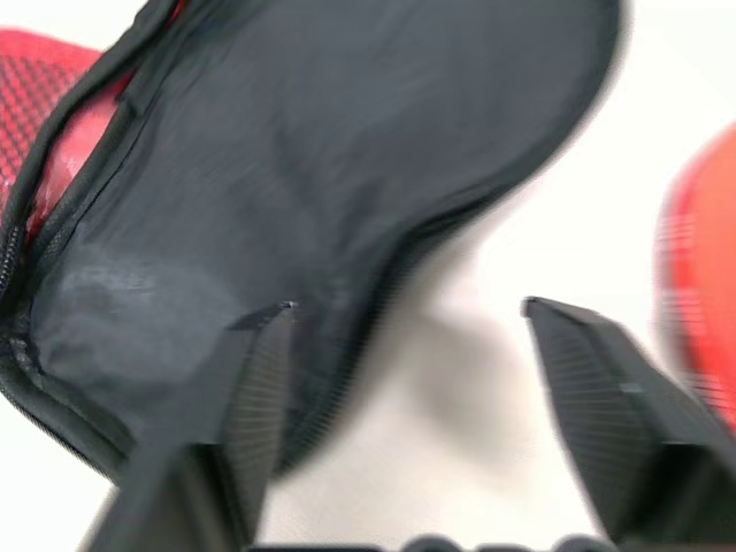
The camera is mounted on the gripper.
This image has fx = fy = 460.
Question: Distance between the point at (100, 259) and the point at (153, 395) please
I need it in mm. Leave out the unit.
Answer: 57

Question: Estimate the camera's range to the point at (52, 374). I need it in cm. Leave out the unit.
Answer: 15.3

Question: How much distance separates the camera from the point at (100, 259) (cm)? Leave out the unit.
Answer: 16.8

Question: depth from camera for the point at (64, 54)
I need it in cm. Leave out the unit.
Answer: 20.6

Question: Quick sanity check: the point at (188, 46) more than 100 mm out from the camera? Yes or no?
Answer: Yes

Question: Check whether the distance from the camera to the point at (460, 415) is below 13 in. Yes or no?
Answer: Yes

